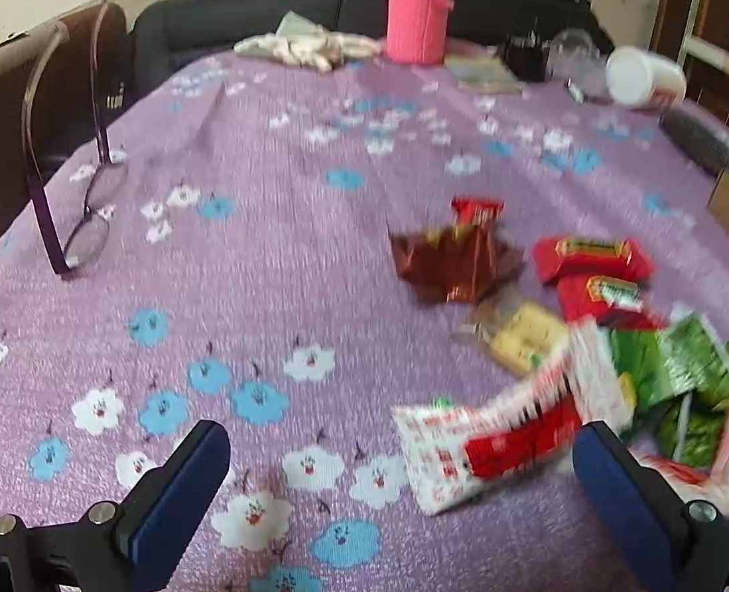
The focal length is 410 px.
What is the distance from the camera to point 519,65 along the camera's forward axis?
1.480 ft

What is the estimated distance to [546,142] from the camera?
0.299 m

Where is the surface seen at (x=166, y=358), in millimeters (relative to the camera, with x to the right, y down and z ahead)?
(-89, 27, 166)

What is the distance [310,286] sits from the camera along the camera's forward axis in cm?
19.6

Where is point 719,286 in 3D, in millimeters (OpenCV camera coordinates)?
(221, -7, 184)

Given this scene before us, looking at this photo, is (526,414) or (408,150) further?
(408,150)

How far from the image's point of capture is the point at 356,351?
17.0cm

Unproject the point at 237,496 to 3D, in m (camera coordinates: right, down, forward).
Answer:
(-0.046, 0.070, 0.126)

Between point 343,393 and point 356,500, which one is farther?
point 343,393

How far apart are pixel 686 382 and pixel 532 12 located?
1558mm

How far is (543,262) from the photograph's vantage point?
201 mm

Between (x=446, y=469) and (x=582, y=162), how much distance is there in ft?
0.858

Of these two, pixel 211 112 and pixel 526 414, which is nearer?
pixel 526 414

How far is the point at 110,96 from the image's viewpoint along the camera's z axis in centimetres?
114.2

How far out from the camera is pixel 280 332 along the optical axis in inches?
6.96

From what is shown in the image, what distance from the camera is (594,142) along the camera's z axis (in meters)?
0.324

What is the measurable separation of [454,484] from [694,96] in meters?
1.587

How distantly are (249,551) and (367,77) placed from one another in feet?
1.516

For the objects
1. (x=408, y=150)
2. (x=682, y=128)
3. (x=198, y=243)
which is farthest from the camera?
(x=682, y=128)

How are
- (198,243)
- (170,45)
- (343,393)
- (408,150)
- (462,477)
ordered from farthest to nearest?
(170,45), (408,150), (198,243), (343,393), (462,477)

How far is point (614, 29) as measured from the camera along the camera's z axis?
1.250m

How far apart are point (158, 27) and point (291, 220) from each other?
1.524 meters

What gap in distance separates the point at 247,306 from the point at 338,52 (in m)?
0.424
